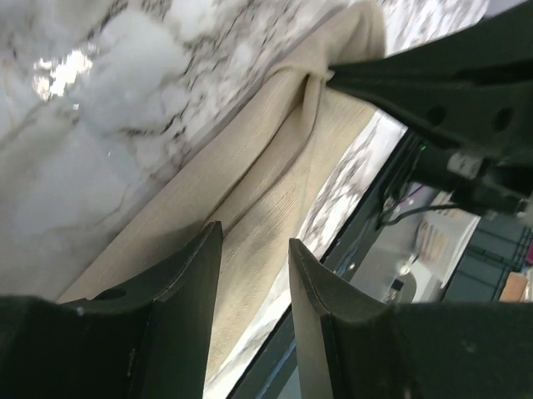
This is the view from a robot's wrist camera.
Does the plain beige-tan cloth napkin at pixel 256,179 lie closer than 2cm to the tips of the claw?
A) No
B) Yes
A)
